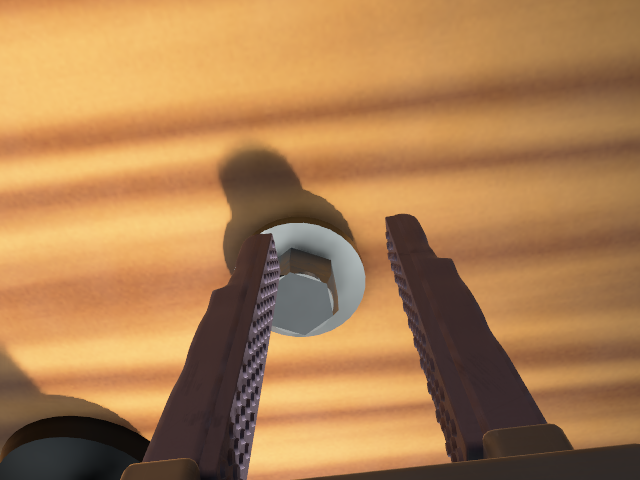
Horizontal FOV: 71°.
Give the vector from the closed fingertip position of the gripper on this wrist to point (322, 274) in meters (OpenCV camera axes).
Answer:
(-0.003, 0.014, 0.044)

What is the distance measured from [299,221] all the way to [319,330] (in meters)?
0.064

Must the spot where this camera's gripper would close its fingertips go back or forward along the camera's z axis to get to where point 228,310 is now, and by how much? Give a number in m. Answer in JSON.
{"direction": "back", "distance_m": 0.049}

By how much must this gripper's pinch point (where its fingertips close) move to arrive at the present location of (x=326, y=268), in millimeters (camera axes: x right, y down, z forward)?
(-1, 12, 49)

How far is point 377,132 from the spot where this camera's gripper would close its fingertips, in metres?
0.069

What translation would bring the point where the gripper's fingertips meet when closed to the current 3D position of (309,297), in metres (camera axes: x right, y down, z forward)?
(-0.009, 0.025, 0.045)

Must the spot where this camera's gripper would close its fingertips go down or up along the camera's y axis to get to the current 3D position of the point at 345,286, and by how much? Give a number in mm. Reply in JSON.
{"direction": "down", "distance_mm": 22}

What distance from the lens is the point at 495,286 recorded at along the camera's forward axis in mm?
243

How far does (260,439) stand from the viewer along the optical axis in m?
0.292

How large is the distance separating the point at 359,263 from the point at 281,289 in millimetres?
43

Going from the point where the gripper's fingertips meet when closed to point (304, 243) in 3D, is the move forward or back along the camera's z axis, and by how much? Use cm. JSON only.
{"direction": "forward", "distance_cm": 5.5}

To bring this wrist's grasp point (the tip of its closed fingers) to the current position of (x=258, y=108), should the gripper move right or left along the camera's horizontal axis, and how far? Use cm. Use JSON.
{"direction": "left", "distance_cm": 3.2}

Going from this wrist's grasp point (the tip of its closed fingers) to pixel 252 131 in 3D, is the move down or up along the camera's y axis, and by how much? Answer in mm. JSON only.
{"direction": "up", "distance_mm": 52}

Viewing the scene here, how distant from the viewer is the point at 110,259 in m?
0.236

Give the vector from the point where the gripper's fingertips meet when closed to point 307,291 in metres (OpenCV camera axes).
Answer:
(-0.010, 0.022, 0.044)

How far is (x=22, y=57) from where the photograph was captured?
19.5 centimetres

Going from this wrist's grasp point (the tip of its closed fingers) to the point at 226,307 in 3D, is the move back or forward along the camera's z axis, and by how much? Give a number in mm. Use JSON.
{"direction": "back", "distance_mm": 47}

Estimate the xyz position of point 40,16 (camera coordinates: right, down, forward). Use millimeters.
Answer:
(-116, -93, 188)

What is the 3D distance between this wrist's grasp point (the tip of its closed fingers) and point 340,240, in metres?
0.055

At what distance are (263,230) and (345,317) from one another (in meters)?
0.065
